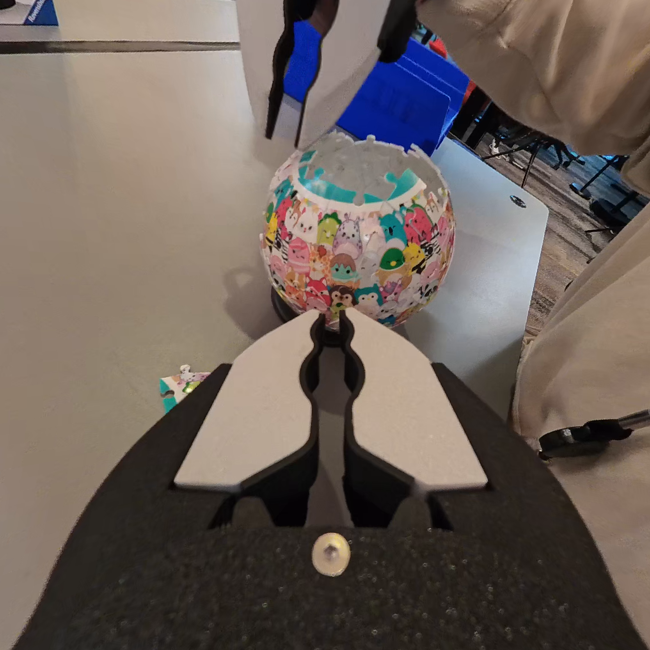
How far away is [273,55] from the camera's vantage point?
0.496ft

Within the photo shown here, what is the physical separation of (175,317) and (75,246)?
0.086m

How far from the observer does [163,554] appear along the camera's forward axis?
0.159 feet

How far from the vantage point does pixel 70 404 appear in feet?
0.559

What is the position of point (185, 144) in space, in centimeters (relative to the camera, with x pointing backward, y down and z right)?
(-33.7, -18.5, -14.2)

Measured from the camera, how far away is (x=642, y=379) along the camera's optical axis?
0.162m

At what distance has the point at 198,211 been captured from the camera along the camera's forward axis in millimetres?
286

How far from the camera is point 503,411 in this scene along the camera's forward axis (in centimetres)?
26.6

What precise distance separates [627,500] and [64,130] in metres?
0.471

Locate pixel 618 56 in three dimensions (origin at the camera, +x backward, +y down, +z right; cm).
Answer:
(-23.1, -19.7, 21.7)

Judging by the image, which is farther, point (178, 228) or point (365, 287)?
point (178, 228)

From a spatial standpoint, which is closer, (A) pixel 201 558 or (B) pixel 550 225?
(A) pixel 201 558

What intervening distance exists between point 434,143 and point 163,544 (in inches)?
20.39

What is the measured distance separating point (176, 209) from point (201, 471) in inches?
10.62

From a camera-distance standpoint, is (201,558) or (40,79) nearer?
(201,558)

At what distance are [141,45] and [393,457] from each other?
23.03 inches

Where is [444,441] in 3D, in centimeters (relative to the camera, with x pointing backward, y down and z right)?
(-7.0, 2.7, 2.7)

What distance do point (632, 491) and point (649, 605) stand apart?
47 millimetres

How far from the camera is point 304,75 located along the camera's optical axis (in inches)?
18.23

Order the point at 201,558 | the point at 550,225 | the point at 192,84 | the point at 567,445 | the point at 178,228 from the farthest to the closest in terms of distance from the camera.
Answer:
the point at 550,225 → the point at 192,84 → the point at 178,228 → the point at 567,445 → the point at 201,558

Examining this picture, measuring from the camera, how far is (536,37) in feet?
0.749

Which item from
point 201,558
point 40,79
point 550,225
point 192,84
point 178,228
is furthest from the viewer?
point 550,225

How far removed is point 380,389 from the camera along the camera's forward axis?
84 mm
